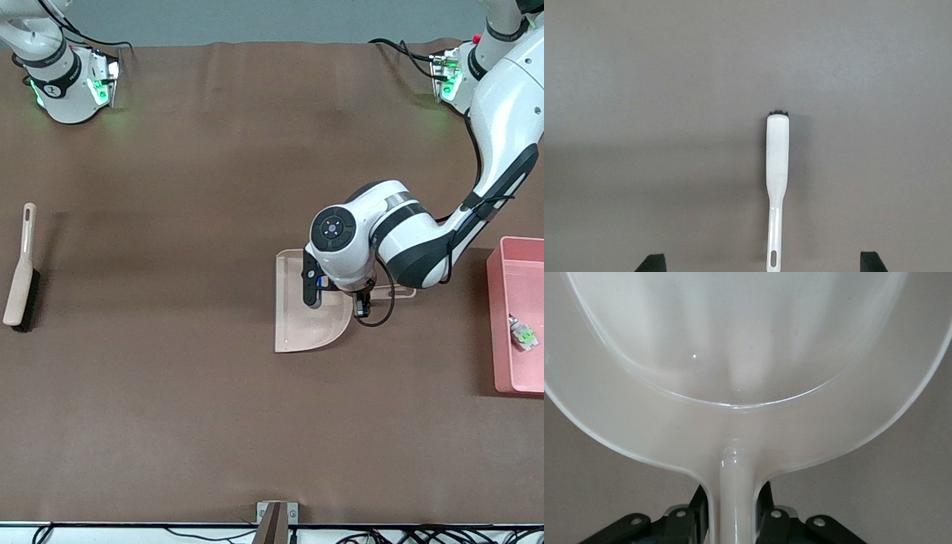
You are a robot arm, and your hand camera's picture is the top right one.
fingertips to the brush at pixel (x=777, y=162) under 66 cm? yes
